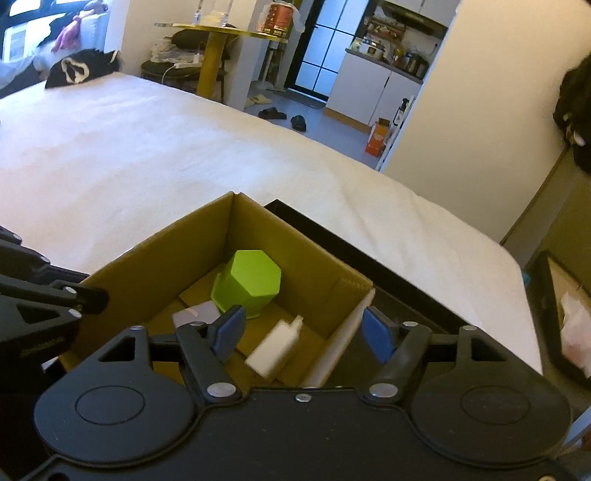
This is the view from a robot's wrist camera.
Which of the black tray seen at <409, 292> or the open cardboard box seen at <295, 237> is the shorter distance from the camera?
The open cardboard box
Which of the two, the white charger plug seen at <273, 347> or the yellow table seen at <210, 55>, is further from the camera?
The yellow table
At what distance from the camera does the grey cube toy seen at <195, 312> appear in m? No need to be exact.
0.20 m
